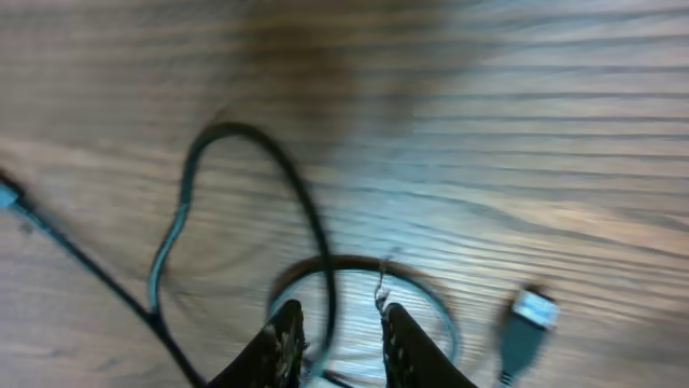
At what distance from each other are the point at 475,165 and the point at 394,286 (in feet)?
0.23

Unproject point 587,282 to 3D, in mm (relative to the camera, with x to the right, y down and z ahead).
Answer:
(102, 37, 147)

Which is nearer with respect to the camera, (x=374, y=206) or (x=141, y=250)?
(x=374, y=206)

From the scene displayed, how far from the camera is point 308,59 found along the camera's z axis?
0.358ft

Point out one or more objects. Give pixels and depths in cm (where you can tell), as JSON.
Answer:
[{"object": "cable", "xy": [311, 217]}, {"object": "plug", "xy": [528, 324], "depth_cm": 15.3}]

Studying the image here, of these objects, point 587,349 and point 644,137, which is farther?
point 587,349

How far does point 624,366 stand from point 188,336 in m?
0.23

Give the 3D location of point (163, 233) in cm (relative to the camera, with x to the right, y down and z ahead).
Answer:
(-8.3, 1.7, 15.9)

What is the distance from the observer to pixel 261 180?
13.6 cm

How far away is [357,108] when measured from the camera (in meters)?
0.12

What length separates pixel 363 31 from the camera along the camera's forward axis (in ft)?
0.34

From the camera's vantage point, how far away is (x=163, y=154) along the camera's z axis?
0.14m

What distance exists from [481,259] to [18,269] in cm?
23.9

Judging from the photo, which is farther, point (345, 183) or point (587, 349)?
point (587, 349)

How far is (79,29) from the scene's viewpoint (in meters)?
0.11

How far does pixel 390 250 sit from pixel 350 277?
0.082ft

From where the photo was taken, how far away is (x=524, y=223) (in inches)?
5.26

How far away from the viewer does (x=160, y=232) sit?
15.9 cm
